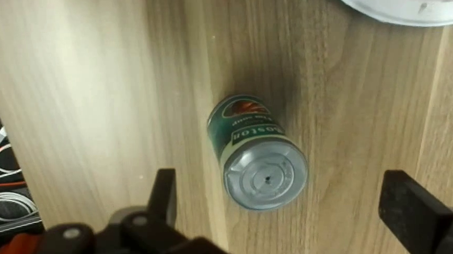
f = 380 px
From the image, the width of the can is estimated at 4.1 centimeters.
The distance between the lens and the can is 19.3 centimeters.
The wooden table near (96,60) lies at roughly 22.4 centimeters from the camera.
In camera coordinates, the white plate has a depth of 21.2 centimeters.
